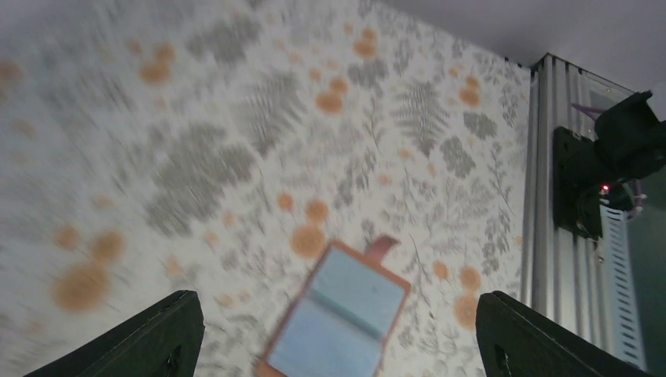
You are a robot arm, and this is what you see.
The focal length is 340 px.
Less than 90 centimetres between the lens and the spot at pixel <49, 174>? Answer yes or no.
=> yes
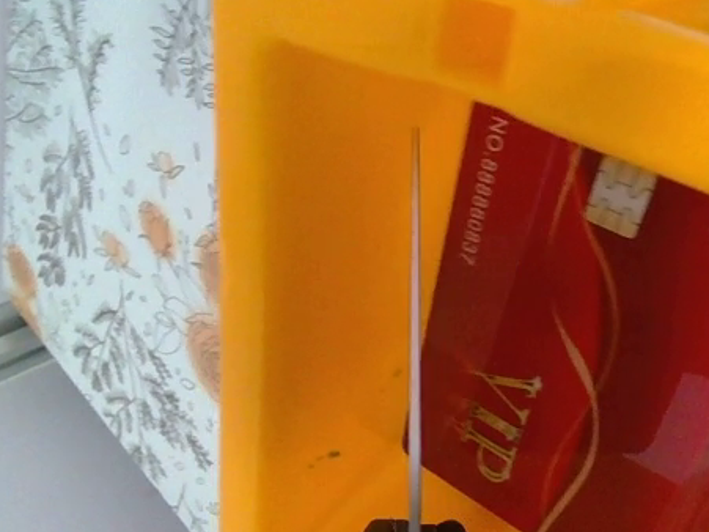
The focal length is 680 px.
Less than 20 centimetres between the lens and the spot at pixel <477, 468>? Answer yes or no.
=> yes
